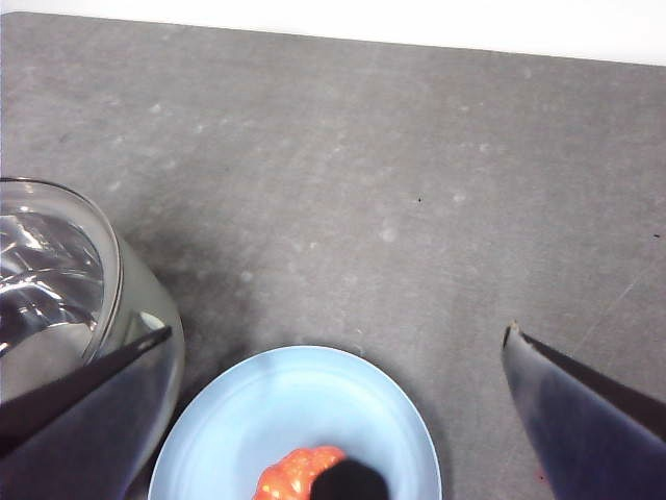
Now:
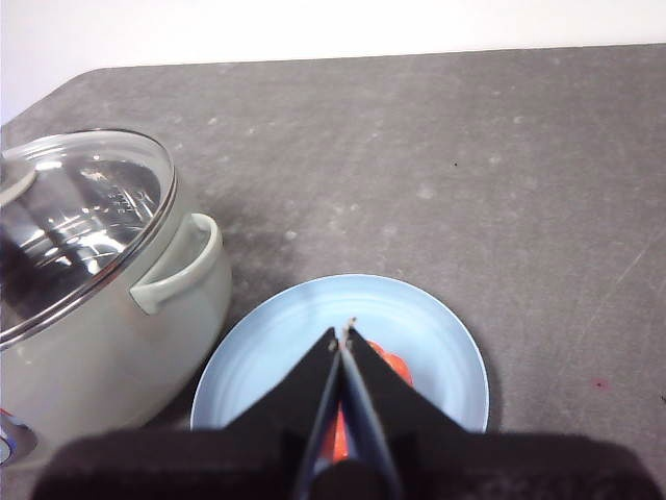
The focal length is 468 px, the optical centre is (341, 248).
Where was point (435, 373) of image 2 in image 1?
[391, 459]
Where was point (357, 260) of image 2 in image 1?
[316, 315]
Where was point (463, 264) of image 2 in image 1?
[422, 327]
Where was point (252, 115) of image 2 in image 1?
[201, 105]
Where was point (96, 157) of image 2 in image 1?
[24, 208]
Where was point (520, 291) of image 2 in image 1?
[476, 365]
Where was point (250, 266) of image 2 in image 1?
[203, 314]
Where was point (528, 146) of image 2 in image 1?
[492, 184]
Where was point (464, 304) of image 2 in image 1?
[421, 377]
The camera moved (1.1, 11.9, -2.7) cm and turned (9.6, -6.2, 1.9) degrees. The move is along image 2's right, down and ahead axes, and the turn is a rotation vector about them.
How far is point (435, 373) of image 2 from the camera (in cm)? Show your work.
Same point in image 1: (391, 459)
Lens distortion: small
Corrected for the turn = (391, 459) rotated by (-9.6, 6.2, -1.9) degrees = (460, 565)
Disparity in y = 565 - 373 = 192 px
Pixels from centre = 565 - 248 = 317 px
Depth = (focal length · move down - pixels from centre · move ahead) / disparity = (468 · 11.9 - 317 · (-2.7)) / 192 = (5569.2 - (-855.9)) / 192 = 6425.1 / 192 = 33.5 cm
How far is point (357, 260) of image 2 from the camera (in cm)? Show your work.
Same point in image 1: (316, 315)
Lens distortion: small
Corrected for the turn = (316, 315) rotated by (-9.6, 6.2, -1.9) degrees = (370, 398)
Disparity in y = 398 - 260 = 138 px
Pixels from centre = 398 - 248 = 150 px
Depth = (focal length · move down - pixels from centre · move ahead) / disparity = (468 · 11.9 - 150 · (-2.7)) / 138 = (5569.2 - (-405)) / 138 = 5974.2 / 138 = 43.3 cm
